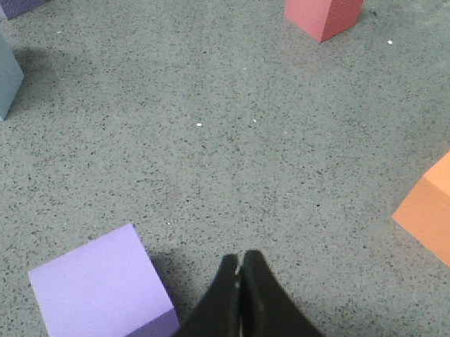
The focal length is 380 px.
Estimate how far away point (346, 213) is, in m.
0.315
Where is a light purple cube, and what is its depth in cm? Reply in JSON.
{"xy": [108, 310], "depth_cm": 20.6}
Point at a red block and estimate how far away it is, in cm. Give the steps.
Position in the image: (324, 19)
Endpoints: (291, 20), (356, 20)
Size in the image = 356 − 291 = 65 px
Physical size ≈ 7.6 cm
Depth = focal length × physical size ÷ size in the image = 380 × 7.6 ÷ 65 = 44.4 cm
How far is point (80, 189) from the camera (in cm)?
31.3
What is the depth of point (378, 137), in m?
0.364
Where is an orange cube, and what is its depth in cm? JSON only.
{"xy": [447, 210], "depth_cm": 26.6}
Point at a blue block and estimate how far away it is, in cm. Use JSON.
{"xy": [8, 71], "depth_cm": 35.1}
